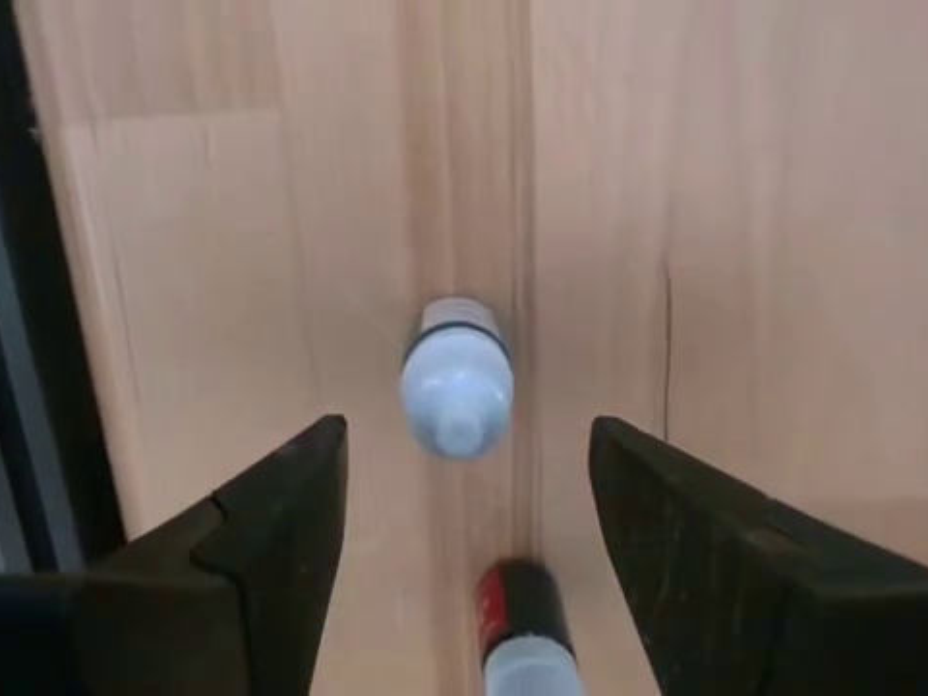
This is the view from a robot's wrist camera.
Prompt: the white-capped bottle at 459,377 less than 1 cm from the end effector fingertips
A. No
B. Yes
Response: A

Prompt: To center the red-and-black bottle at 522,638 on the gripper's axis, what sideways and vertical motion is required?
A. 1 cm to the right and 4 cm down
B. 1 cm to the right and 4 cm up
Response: A

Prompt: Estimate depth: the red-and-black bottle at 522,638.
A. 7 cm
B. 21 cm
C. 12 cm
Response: C

